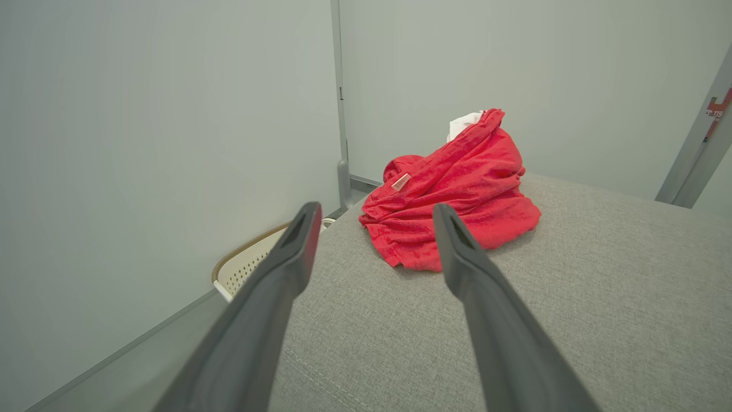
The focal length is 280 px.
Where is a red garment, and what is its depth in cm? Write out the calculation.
Pixel: (466, 175)
Edges: (371, 239), (521, 164)
Size in pixels = √((521 - 371)² + (239 - 164)²) = 168 px
Physical size ≈ 21.1 cm
Depth = focal length · physical size / size in pixels = 280 · 21.1 / 168 = 35.2 cm
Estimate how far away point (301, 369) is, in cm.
23.4
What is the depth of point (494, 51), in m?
0.71
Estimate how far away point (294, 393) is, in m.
0.22
